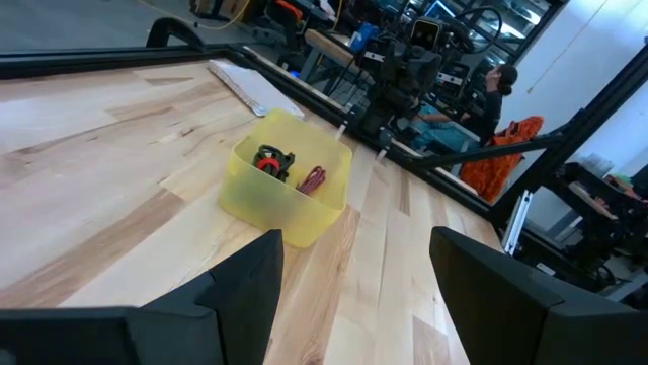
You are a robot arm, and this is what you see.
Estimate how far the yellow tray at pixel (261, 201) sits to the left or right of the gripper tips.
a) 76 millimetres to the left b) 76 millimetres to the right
a
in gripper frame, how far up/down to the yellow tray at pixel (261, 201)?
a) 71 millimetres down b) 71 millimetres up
a
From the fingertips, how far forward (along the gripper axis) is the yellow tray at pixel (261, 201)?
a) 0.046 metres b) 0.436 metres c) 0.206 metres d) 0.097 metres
c
